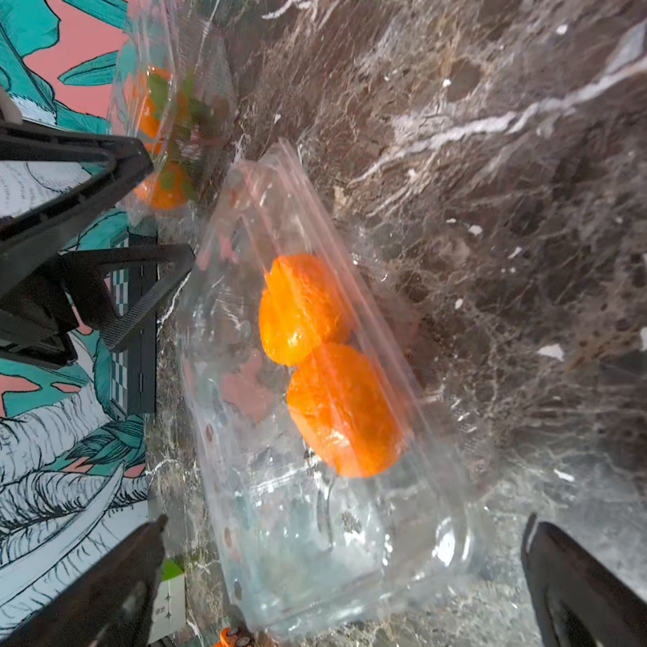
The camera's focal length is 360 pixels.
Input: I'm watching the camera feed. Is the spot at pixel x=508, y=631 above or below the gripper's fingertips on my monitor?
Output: below
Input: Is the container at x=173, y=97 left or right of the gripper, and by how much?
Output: left 0.129 m
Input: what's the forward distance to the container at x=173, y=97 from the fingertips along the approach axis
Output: 0.250 m
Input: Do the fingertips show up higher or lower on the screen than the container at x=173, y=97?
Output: lower
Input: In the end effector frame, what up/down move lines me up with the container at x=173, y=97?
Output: up 0.113 m
